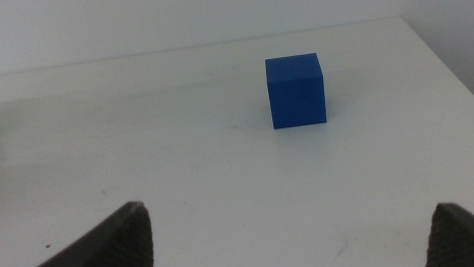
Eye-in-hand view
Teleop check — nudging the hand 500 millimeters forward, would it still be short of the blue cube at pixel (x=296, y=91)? no
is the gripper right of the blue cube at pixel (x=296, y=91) no
